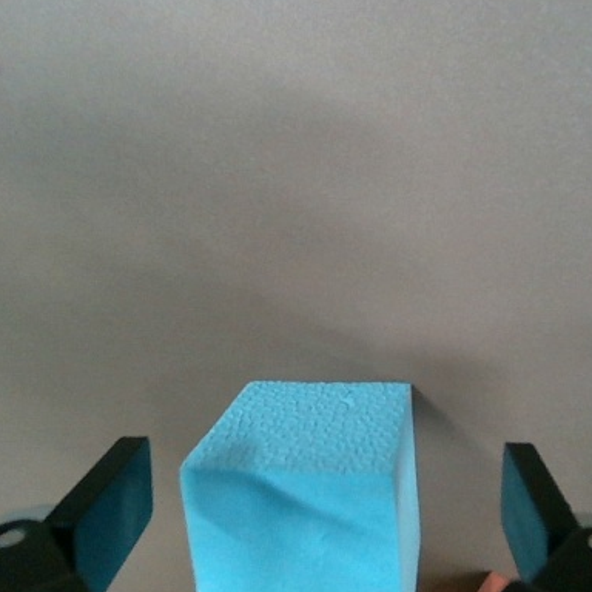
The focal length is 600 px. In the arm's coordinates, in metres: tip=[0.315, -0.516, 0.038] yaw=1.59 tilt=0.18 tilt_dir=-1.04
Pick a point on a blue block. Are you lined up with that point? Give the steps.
Blue block: pixel (301, 501)
Going straight down, the gripper lands at: (328, 471)
Error right in the picture: about -0.005 m
Error up in the picture: about -0.001 m
Picture right, in the arm's axes = (cos(yaw), sin(yaw)) = (cos(1.59), sin(1.59)) = (-0.019, 1.000)
Picture up, in the arm's axes = (-sin(yaw), cos(yaw)) = (-1.000, -0.019)
Move = error right * picture right + error up * picture up = -0.005 * (-0.019, 1.000) + (-0.001) * (-1.000, -0.019) = (0.001, -0.005) m
New position = tip + move = (0.315, -0.516) + (0.001, -0.005) = (0.316, -0.521) m
Distance to move = sqrt(0.001^2 + (-0.005)^2) = 0.005 m
Lined up (within 0.02 m)? 0.005 < 0.02, so yes
